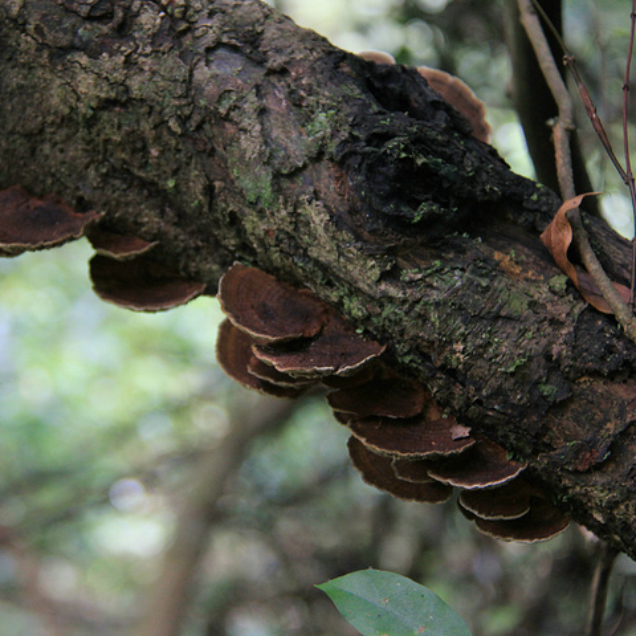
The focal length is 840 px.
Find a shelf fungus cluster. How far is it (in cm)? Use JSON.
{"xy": [284, 362], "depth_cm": 33.1}
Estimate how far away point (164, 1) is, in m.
0.342
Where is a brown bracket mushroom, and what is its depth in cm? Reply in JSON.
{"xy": [11, 221], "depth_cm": 37.6}
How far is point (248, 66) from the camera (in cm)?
33.4
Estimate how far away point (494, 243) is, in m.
0.327
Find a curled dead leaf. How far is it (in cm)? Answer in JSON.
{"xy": [571, 270], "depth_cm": 31.8}
